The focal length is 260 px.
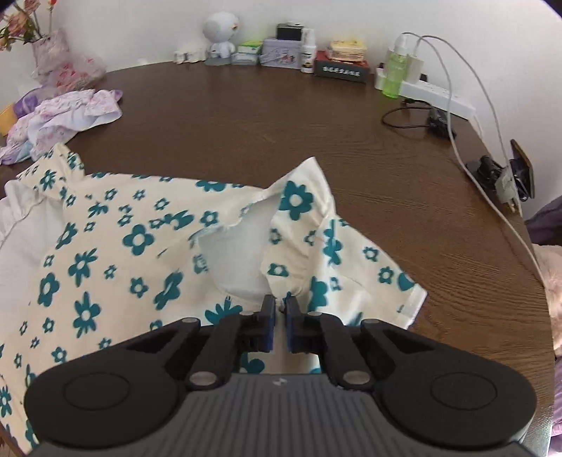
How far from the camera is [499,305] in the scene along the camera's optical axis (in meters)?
0.170

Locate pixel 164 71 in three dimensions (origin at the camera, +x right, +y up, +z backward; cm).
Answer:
(-28.0, 39.5, -48.4)

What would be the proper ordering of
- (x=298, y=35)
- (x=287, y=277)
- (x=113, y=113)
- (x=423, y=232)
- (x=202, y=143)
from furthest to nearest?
(x=298, y=35) → (x=113, y=113) → (x=202, y=143) → (x=423, y=232) → (x=287, y=277)

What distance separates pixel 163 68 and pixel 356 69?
460mm

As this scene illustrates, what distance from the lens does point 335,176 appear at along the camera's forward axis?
254 mm

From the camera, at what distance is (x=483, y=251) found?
204mm

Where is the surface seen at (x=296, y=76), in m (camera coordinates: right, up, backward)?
(0.027, 0.305, -0.430)

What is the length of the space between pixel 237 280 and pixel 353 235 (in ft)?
0.291

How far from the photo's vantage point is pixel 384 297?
0.518 ft

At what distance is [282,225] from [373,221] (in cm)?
8.5

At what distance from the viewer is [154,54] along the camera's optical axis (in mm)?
534

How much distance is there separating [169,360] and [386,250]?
7.24 inches

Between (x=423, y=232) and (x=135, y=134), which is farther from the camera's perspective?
(x=135, y=134)

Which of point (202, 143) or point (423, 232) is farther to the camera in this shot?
point (202, 143)

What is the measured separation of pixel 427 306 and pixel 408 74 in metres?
0.421

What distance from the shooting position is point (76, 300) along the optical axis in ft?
0.504

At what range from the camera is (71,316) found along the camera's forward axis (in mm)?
147

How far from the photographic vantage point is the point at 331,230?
0.596 ft

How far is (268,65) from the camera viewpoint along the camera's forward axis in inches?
18.37

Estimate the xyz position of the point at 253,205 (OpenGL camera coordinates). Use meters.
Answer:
(-0.023, 0.026, -0.206)

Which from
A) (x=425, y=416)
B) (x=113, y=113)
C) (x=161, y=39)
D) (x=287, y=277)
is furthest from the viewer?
(x=161, y=39)

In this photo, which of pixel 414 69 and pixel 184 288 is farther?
pixel 414 69

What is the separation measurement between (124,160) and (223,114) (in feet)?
0.486
